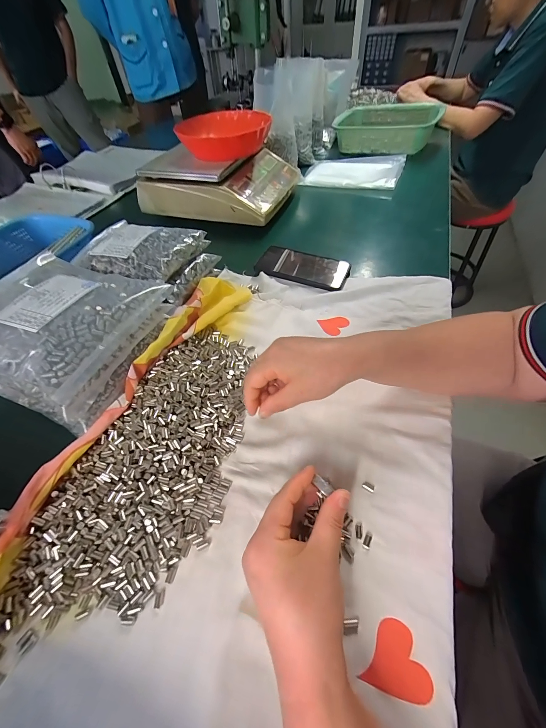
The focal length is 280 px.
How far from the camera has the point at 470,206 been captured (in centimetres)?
115.9

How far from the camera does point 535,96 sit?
2.832 feet

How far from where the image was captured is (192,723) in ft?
0.636

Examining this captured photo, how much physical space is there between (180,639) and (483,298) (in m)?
1.973

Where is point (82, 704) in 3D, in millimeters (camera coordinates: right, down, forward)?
(-137, 245, 203)

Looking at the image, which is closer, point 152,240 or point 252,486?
point 252,486

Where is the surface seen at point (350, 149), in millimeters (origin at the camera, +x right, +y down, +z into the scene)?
(239, -665, 876)

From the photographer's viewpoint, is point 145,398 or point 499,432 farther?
point 499,432

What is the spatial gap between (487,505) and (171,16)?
205.6 cm

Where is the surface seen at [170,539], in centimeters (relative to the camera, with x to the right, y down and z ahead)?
(-9.5, 16.2, 26.2)

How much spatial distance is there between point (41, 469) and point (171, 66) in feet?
6.167

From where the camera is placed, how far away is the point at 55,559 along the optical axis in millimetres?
255

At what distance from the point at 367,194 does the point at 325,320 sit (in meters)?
0.495

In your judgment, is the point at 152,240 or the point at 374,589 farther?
the point at 152,240

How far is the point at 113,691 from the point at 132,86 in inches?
80.23

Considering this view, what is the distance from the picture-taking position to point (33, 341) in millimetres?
290

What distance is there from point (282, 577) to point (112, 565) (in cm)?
17.1

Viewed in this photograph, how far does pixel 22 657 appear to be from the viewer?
0.728 ft

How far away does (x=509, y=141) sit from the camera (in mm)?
969

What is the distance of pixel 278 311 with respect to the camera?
1.477ft

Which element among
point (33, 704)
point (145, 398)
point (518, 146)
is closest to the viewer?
point (33, 704)

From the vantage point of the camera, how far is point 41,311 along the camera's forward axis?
12.27 inches

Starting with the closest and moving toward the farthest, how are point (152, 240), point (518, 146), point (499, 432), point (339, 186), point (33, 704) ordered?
point (33, 704), point (152, 240), point (499, 432), point (339, 186), point (518, 146)
